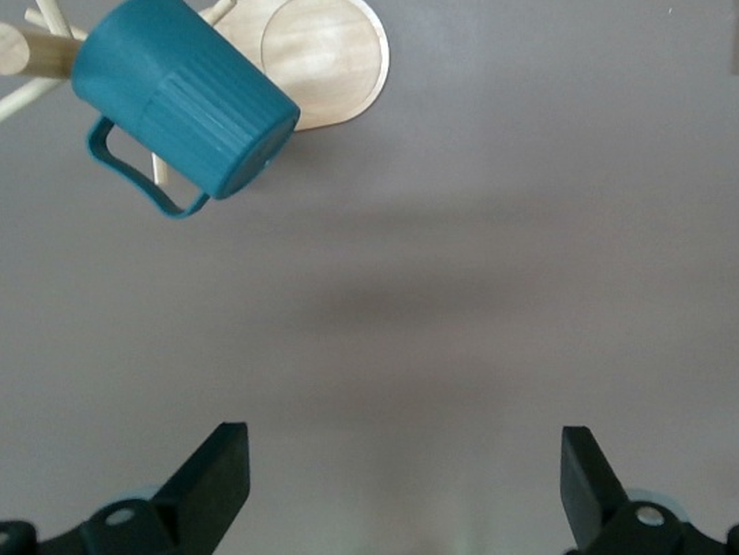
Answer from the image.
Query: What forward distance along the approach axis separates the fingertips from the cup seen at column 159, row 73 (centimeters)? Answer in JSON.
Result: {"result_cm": 12.7}
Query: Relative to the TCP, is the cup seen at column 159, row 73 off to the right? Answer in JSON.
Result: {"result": false}
